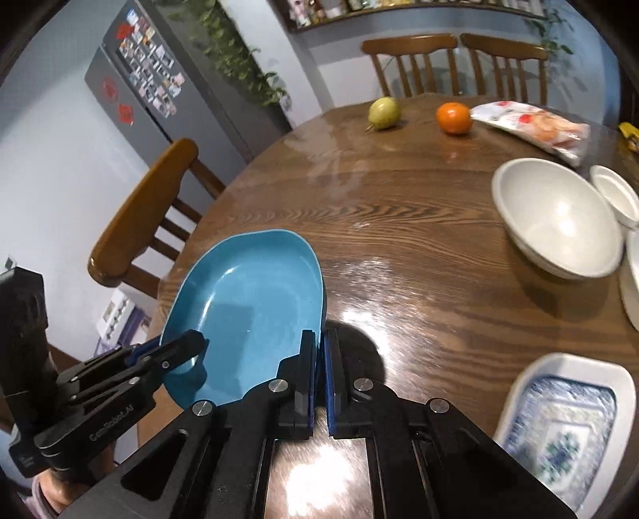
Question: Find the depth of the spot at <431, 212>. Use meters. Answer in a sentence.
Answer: The camera is separated from the spot at <431, 212> by 0.243 meters.

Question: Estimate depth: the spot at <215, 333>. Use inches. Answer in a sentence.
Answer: In this image, the depth of the spot at <215, 333> is roughly 6.7 inches.

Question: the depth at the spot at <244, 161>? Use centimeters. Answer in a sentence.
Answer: The range from the camera to the spot at <244, 161> is 110.2 centimeters.

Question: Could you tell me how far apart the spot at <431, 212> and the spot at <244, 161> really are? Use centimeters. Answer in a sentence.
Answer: The spot at <431, 212> and the spot at <244, 161> sit about 110.5 centimeters from each other.

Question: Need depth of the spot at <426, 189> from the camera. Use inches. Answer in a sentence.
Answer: Along the camera's viewing axis, the spot at <426, 189> is 10.4 inches out.

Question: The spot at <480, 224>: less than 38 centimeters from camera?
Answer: Yes.

